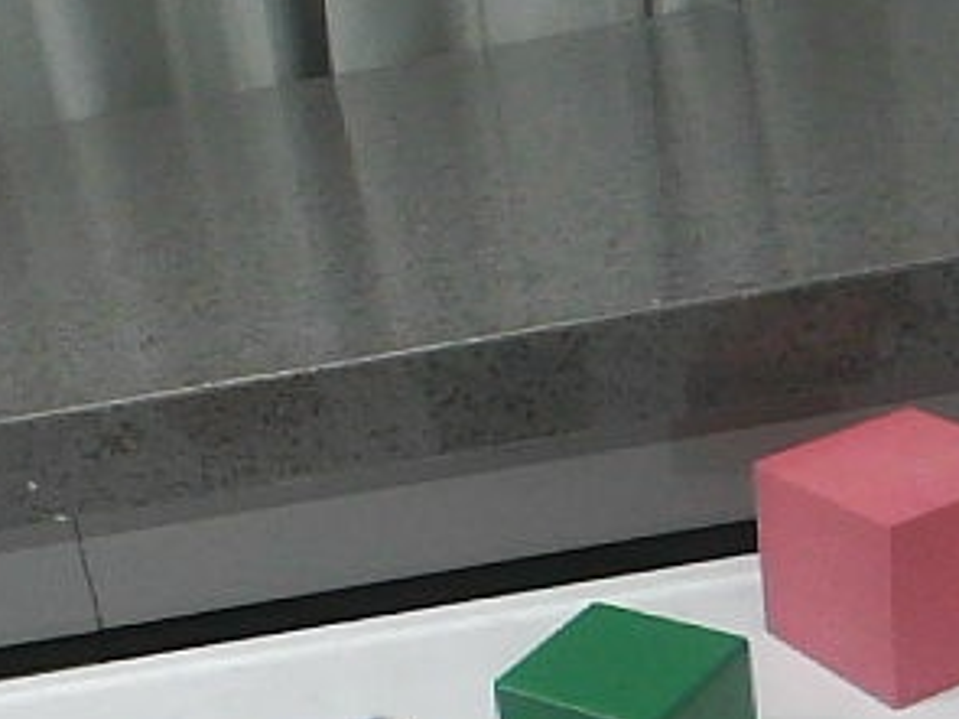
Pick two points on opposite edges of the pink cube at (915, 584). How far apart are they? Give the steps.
Real size: about 8.9 cm
Opposite edges: (901, 412), (925, 694)
Apparent size = sqrt((925 - 901)^2 + (694 - 412)^2) = 283 px
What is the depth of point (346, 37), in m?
1.110
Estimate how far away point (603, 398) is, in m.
0.529
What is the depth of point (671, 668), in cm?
40.5
